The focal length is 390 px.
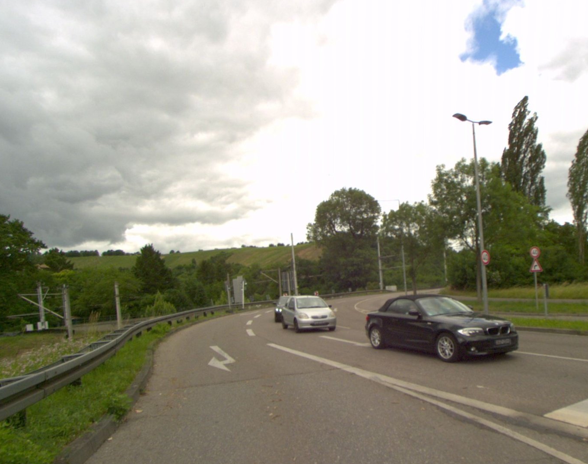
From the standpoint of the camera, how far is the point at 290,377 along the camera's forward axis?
7.57m

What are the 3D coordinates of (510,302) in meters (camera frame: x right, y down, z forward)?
(15.01, 4.68, 24.74)

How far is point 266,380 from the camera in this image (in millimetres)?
7516

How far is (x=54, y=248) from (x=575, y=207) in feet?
260

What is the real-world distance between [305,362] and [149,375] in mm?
3424

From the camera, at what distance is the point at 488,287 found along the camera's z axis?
37.8 m

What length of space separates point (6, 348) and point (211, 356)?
52311 millimetres

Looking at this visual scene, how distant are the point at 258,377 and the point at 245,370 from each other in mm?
1037

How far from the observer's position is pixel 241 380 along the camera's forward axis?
25.3 ft

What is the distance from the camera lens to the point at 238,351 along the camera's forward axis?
11.9 m

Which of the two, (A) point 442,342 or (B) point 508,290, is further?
(B) point 508,290

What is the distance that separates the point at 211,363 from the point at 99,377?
110 inches

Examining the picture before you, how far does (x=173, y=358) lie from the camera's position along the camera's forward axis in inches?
447

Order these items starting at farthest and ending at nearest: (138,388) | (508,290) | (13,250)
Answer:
(13,250) → (508,290) → (138,388)

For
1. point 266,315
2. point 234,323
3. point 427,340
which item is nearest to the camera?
point 427,340

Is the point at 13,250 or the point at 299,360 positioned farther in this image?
the point at 13,250

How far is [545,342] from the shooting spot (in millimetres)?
9883

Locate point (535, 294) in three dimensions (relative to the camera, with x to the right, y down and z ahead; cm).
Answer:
(1927, 473, 2837)

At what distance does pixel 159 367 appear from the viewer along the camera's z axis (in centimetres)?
994

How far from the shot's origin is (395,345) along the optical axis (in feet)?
29.1

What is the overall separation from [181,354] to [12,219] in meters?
74.9

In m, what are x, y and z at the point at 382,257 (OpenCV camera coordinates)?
(18.34, 5.17, 78.11)

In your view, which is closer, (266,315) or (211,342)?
(211,342)
